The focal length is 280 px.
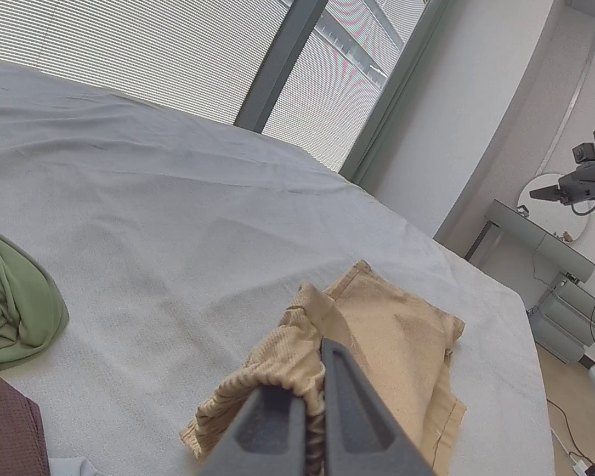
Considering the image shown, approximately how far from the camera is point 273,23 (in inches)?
47.04

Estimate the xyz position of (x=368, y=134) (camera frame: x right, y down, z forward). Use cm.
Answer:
(53.1, -76.0, 197.6)

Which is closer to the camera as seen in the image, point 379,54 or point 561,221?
point 379,54

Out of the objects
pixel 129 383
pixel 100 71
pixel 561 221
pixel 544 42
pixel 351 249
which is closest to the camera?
pixel 129 383

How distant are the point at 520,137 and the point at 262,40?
225.2 centimetres

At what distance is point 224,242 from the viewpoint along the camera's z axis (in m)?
0.401

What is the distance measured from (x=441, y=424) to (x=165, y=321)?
297 mm

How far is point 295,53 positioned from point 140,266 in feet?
4.553

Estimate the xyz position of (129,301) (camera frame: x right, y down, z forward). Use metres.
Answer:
(-0.153, 0.062, 0.240)

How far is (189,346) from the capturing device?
0.779 feet

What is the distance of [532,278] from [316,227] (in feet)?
8.411

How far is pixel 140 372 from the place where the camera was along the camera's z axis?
0.640 ft

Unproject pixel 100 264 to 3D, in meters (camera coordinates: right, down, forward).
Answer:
(-0.195, 0.031, 0.252)

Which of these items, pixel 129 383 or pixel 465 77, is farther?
pixel 465 77

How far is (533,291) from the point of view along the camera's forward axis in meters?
2.100

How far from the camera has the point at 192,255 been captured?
343 millimetres

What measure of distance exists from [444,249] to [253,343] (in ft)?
3.371

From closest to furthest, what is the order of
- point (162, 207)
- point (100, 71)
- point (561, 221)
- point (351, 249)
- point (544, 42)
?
1. point (162, 207)
2. point (351, 249)
3. point (100, 71)
4. point (544, 42)
5. point (561, 221)

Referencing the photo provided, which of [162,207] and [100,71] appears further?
[100,71]

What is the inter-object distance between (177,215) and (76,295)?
203 mm

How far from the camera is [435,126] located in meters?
1.859

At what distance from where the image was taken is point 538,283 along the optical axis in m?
2.070

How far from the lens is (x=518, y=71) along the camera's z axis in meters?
1.462
